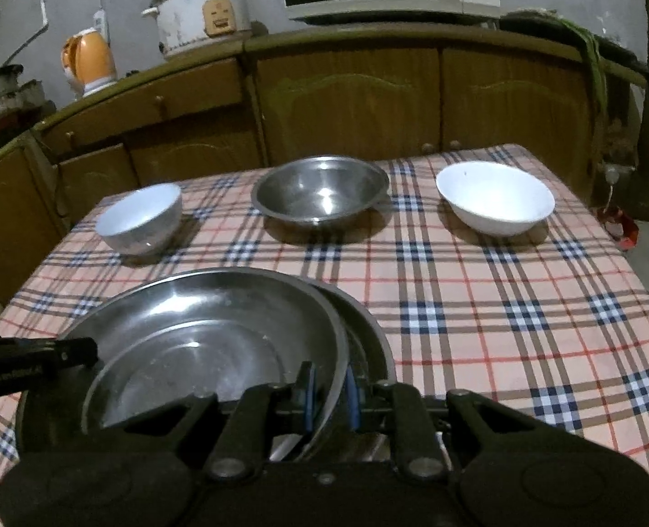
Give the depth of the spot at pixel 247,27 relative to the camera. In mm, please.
773
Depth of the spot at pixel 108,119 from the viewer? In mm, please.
690
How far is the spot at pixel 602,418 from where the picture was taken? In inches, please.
6.9
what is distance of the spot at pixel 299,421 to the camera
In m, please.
0.088
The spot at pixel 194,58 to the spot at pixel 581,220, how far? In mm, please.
779
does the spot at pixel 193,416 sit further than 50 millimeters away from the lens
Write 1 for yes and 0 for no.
1
